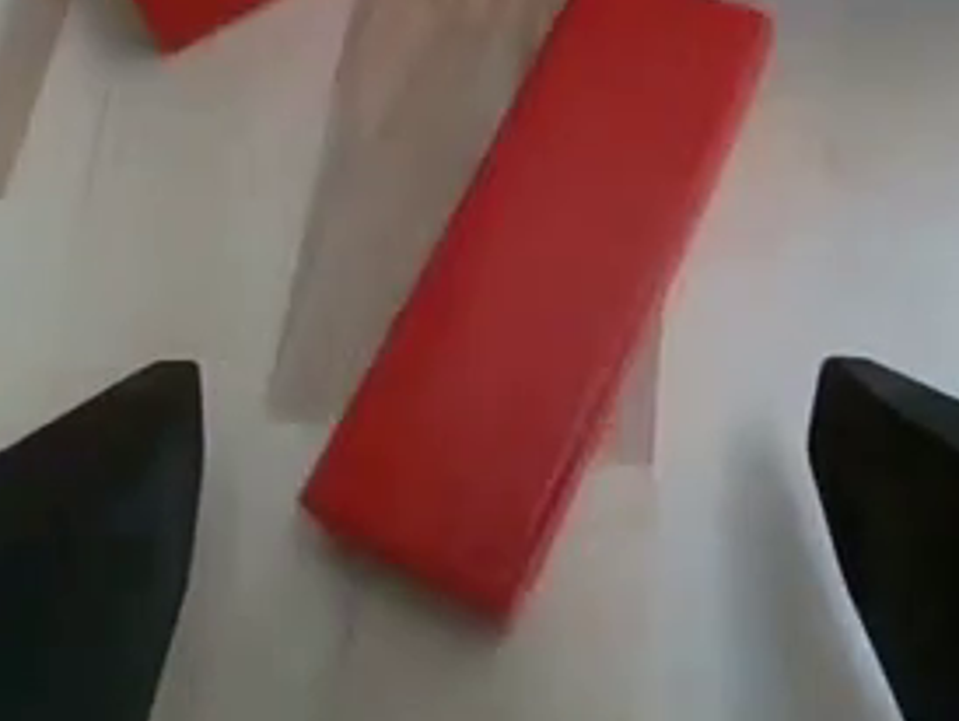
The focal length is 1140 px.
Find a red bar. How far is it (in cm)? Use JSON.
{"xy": [544, 285], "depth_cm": 12.5}
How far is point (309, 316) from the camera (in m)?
0.142
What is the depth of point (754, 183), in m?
0.141
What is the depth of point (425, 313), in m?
0.126
